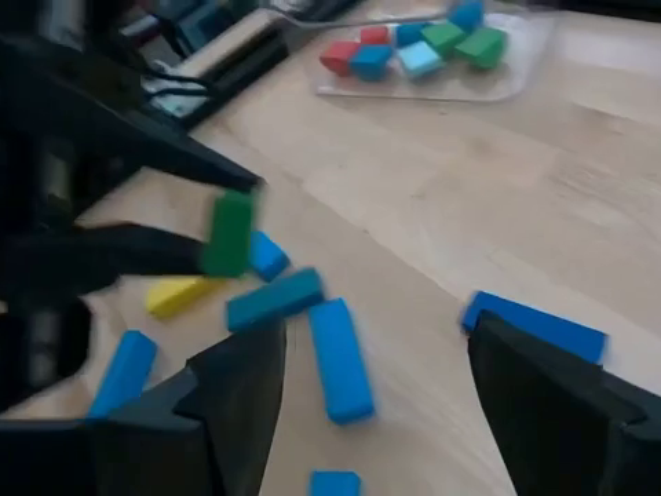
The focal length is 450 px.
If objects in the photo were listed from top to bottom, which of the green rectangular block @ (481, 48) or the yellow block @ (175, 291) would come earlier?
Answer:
the green rectangular block
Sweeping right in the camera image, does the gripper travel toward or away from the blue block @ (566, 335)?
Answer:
toward
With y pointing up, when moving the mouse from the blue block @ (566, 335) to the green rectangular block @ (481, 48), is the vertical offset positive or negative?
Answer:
positive
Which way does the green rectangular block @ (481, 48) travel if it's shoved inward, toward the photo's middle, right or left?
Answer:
left
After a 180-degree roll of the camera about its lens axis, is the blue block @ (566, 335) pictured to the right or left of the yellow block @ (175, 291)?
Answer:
left
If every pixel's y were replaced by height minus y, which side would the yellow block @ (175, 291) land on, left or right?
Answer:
left
